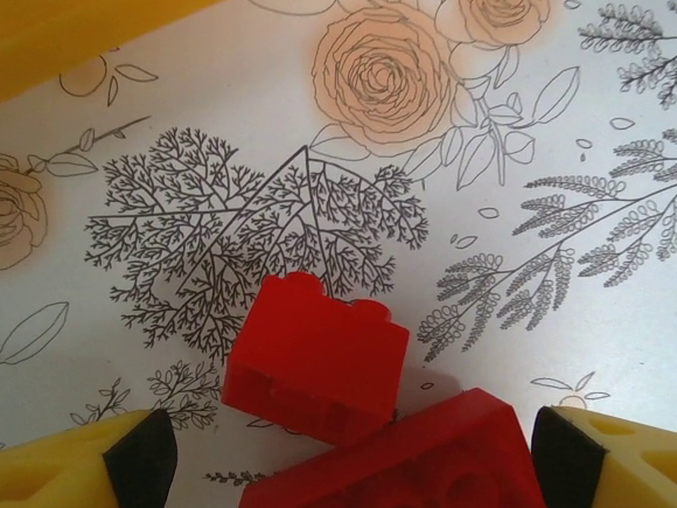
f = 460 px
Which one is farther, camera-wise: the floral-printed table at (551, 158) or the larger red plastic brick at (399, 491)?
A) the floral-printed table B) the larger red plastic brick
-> A) the floral-printed table
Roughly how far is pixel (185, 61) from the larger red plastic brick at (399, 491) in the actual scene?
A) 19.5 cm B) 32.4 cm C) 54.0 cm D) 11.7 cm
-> D) 11.7 cm
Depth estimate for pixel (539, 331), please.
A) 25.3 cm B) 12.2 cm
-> B) 12.2 cm
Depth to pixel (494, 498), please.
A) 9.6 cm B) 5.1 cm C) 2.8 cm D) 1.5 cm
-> A) 9.6 cm
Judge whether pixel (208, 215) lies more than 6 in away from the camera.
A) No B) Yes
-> A) No
